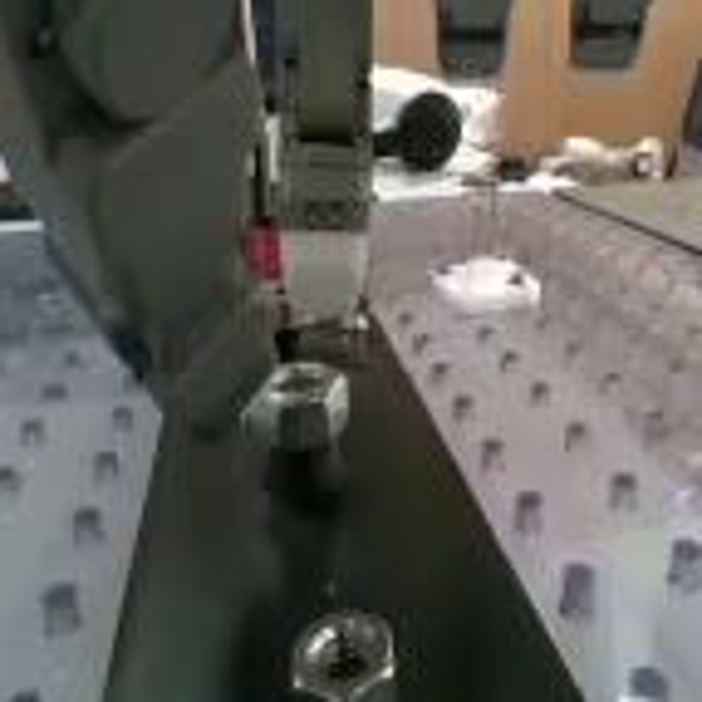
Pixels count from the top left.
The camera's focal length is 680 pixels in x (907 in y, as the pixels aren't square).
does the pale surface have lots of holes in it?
yes, it has rows of holes all over it.
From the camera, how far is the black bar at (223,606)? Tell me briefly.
Close to 12.2 cm.
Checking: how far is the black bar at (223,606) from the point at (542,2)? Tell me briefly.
About 279.6 cm.
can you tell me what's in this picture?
a dark gripper is reaching down near two shiny metal hex nuts on a black bar, with a pale surface full of holes on either side and some clutter in the background.
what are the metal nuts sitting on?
they're on a long, flat black bar.
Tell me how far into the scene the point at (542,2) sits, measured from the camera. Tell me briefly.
About 257.4 cm.
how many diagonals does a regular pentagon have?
a regular pentagon has five diagonals.
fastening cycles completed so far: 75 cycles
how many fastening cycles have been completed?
75 cycles have been completed so far.
